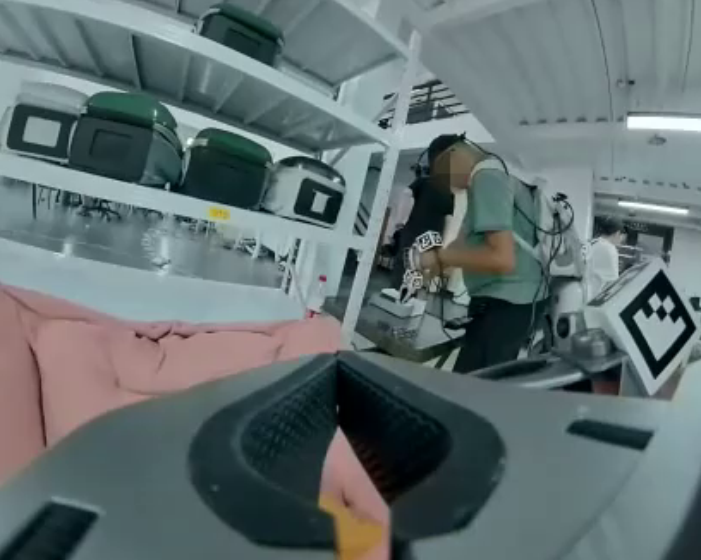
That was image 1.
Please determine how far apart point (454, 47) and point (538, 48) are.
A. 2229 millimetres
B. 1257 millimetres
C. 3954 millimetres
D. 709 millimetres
D.
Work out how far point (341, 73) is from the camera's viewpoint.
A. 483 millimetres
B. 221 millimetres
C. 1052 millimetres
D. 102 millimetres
C.
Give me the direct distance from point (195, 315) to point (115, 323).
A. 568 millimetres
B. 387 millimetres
A.
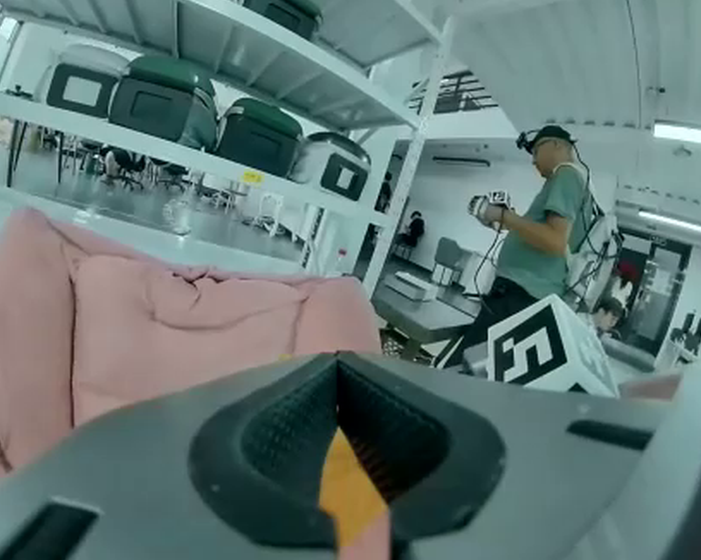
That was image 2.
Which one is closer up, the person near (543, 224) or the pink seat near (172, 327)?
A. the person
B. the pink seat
B.
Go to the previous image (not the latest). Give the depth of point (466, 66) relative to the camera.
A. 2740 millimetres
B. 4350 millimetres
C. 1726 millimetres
C.
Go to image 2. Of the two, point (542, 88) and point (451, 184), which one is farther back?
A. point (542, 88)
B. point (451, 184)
B.
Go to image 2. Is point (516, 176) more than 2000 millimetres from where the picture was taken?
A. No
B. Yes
B.
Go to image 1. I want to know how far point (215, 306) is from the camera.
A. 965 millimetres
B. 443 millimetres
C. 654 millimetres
A.
